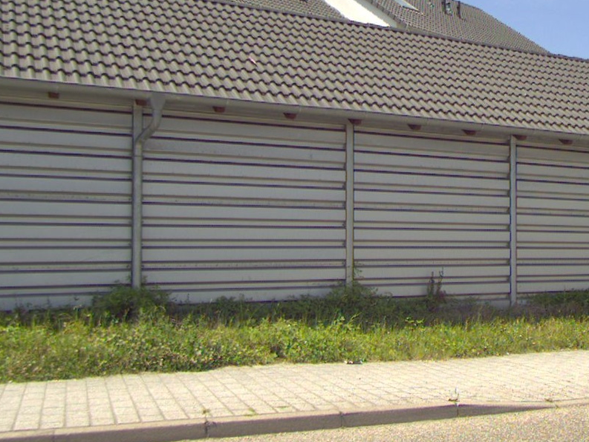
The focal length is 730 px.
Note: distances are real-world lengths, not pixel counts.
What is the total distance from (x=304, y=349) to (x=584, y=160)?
6.16 metres

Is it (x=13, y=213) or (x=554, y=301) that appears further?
(x=554, y=301)

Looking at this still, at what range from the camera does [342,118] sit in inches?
384

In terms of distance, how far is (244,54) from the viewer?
393 inches

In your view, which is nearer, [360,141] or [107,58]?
[107,58]

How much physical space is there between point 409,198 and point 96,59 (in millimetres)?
4391

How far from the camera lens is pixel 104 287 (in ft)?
27.5

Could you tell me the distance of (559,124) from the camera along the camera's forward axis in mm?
10791

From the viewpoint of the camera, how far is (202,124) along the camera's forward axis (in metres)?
9.02

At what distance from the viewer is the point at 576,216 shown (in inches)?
447

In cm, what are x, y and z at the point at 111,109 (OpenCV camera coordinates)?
(-207, -123, 864)

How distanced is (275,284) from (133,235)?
6.08 feet

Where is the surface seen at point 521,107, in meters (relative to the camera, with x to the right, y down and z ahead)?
(3.50, -1.68, 10.97)

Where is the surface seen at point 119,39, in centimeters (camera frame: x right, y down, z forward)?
(-215, -217, 942)

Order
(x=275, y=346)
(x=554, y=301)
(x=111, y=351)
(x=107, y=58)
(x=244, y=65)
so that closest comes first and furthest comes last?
1. (x=111, y=351)
2. (x=275, y=346)
3. (x=107, y=58)
4. (x=244, y=65)
5. (x=554, y=301)

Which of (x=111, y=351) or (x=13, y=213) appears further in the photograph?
(x=13, y=213)

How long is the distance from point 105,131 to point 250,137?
1738mm

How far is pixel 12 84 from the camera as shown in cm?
822

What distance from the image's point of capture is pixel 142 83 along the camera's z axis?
8335 mm

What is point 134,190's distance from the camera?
28.1 feet

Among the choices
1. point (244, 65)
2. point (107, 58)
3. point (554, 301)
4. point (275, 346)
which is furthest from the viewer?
point (554, 301)

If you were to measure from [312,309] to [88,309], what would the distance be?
2645 millimetres

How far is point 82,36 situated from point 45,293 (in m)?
2.97
